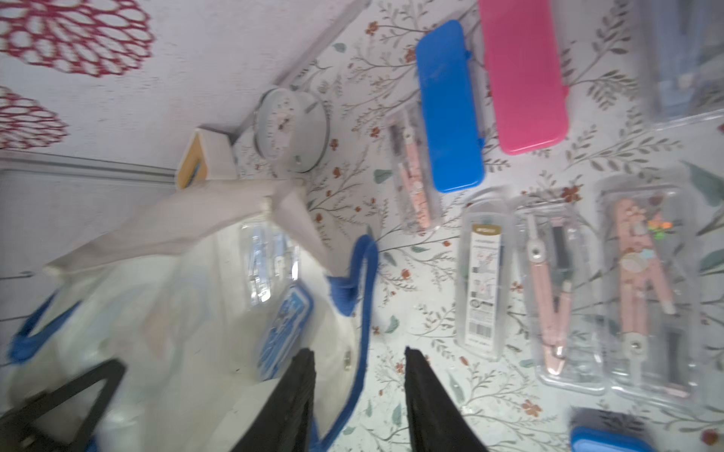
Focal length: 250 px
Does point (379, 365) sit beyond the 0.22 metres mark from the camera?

yes

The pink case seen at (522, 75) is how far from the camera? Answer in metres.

approx. 0.222 metres

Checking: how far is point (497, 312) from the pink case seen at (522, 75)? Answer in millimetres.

approx. 199 millimetres

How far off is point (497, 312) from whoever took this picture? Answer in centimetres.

approx. 23.4 centimetres

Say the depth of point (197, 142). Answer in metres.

approx. 0.554 metres

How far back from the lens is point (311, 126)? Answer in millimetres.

approx. 371 millimetres

